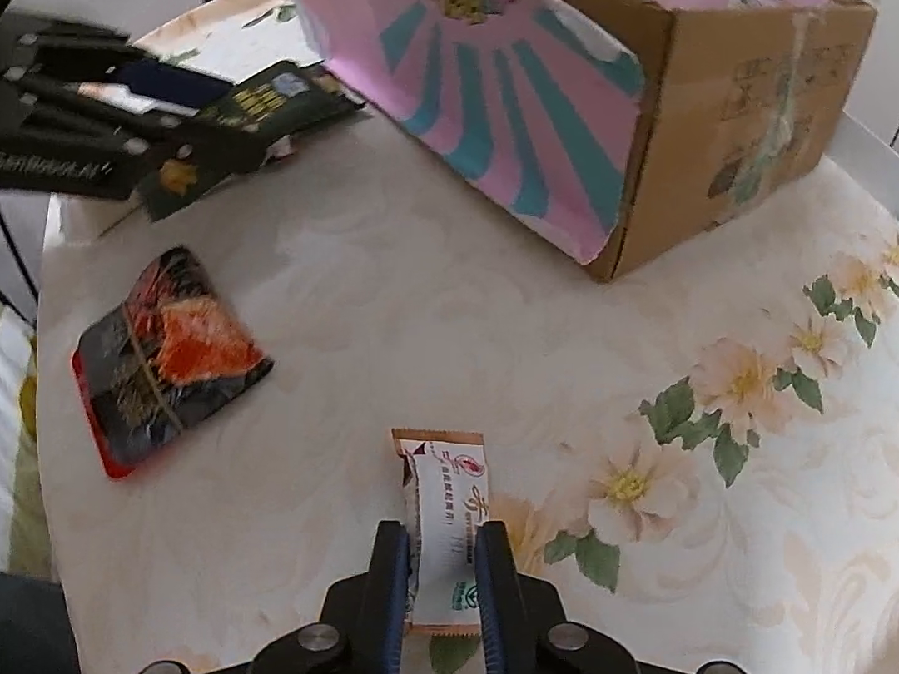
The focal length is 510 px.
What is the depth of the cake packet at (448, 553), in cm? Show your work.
Real size ≈ 5.4 cm
Edges: (438, 432), (455, 634)
Apparent size = sqrt((455 - 438)^2 + (634 - 432)^2) = 203 px
Depth = focal length * real size / apparent size = 510 * 5.4 / 203 = 13.6 cm
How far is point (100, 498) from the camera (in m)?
0.147
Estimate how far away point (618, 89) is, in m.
0.103
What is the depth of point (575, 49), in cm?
10.4
